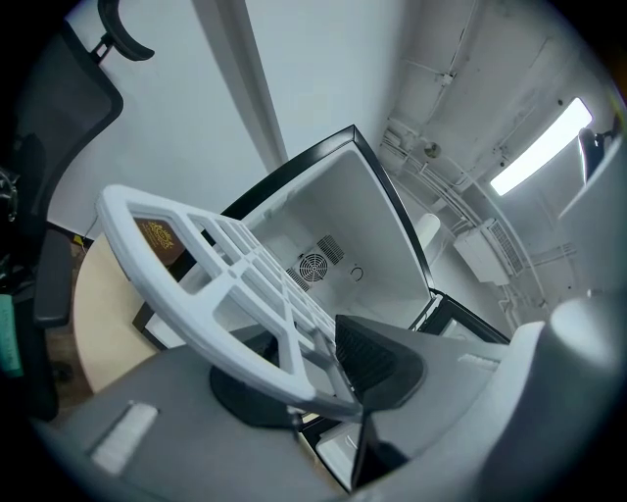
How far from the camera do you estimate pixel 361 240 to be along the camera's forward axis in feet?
1.213

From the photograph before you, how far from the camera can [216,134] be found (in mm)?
603

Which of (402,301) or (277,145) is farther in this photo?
(277,145)

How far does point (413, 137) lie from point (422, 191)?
80.7cm

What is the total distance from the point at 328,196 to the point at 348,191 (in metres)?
0.071

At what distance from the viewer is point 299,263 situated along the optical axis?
0.394 metres

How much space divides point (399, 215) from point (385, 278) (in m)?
0.244

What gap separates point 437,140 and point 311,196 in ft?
6.089

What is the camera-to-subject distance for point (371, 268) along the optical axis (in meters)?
0.433

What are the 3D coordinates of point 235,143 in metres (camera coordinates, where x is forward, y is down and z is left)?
(0.731, -0.628, 0.492)

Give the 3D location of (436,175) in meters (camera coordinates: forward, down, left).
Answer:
(1.478, -0.900, -1.540)

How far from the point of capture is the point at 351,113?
0.981 meters

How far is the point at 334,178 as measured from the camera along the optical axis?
0.861ft

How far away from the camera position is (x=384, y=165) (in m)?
2.009

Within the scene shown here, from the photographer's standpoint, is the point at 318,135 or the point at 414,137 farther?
the point at 414,137

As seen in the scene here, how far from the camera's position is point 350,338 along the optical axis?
0.260 feet

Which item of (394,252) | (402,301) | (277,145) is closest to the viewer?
(394,252)
